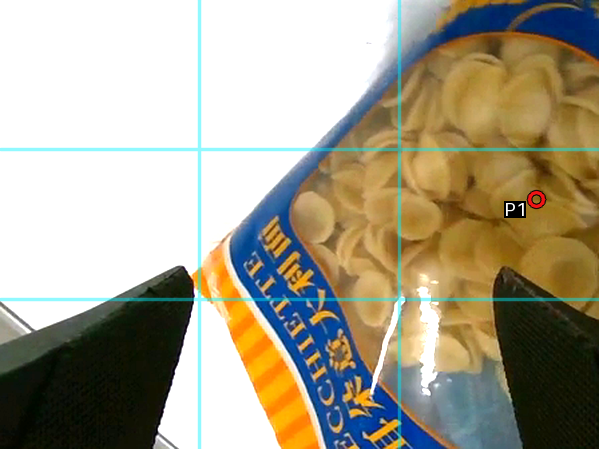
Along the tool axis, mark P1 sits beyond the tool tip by 2.0 cm.
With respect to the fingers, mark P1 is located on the right.
